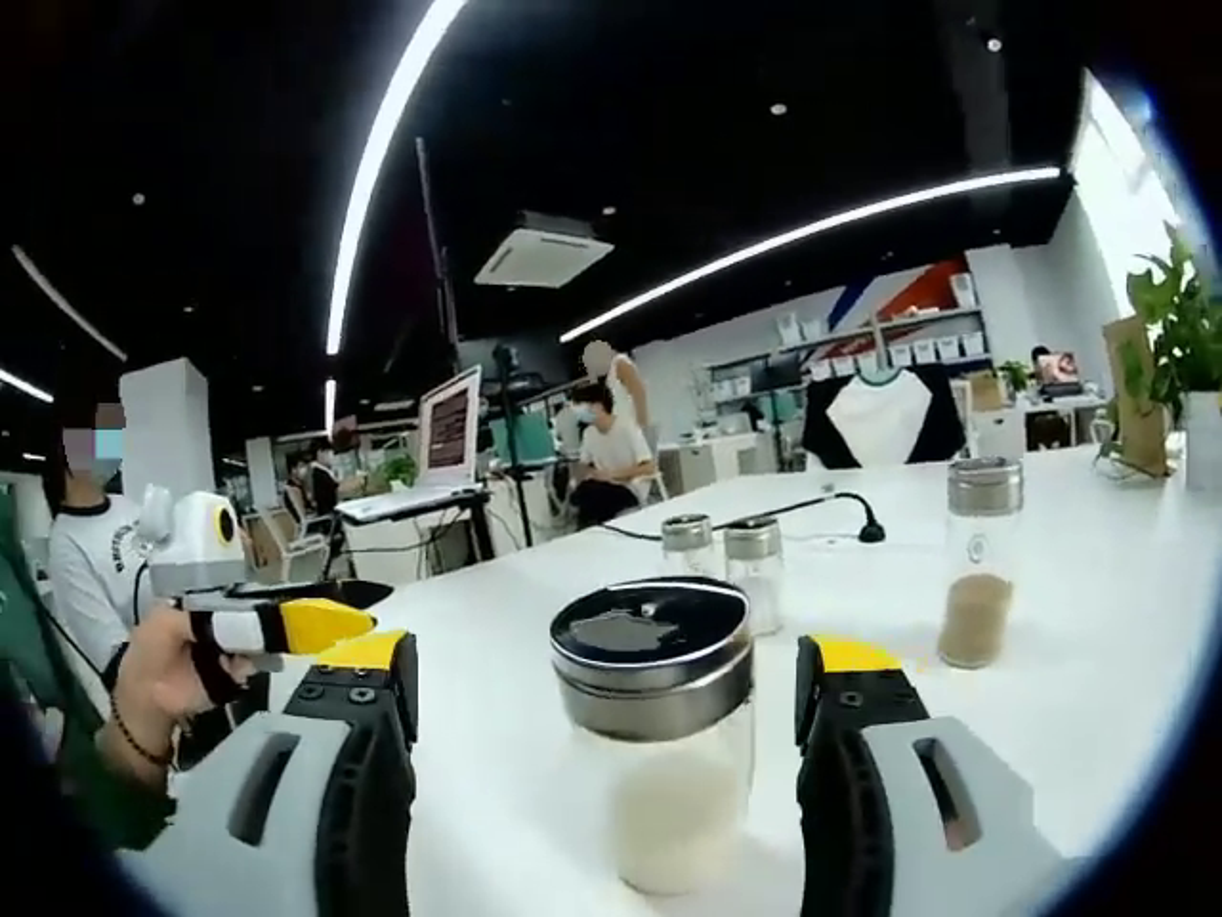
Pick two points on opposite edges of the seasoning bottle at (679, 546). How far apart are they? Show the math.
Physical size ≈ 4.3 cm
Endpoints: (662, 548), (712, 544)
Size in pixels = √((712 − 662)² + (548 − 544)²) = 50 px
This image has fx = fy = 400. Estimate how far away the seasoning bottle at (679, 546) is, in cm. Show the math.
Distance = focal length × physical size / size in pixels = 400 × 4.3 / 50 = 34.4 cm
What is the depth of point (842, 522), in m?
0.51
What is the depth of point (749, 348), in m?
5.19
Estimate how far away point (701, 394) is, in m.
5.57
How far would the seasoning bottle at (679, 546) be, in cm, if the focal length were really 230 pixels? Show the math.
Distance = focal length × physical size / size in pixels = 230 × 4.3 / 50 = 19.8 cm
